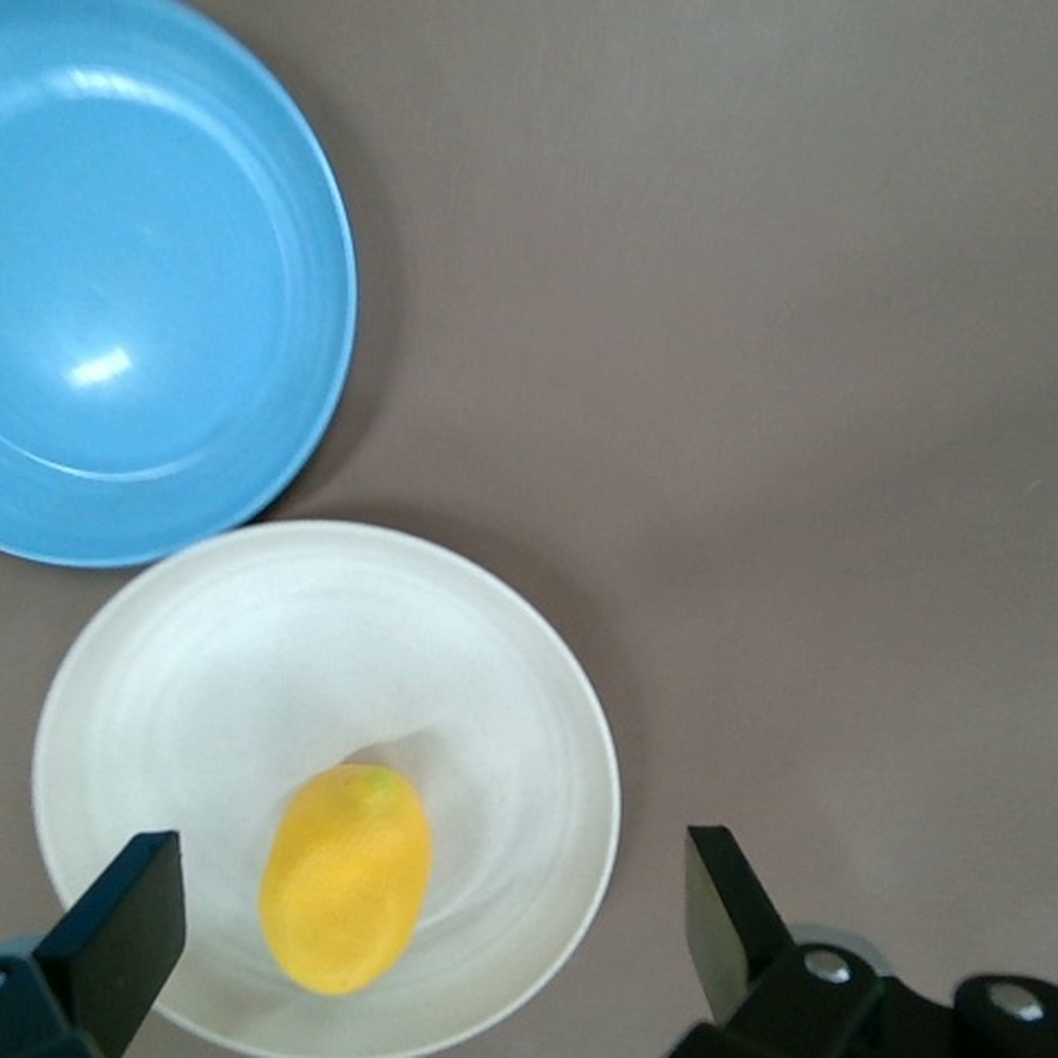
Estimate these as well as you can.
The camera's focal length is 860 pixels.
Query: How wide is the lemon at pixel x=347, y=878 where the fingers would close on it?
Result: 2.3 in
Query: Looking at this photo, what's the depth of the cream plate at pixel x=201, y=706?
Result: 13.1 in.
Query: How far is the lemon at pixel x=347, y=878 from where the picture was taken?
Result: Roughly 11.2 in from the viewpoint.
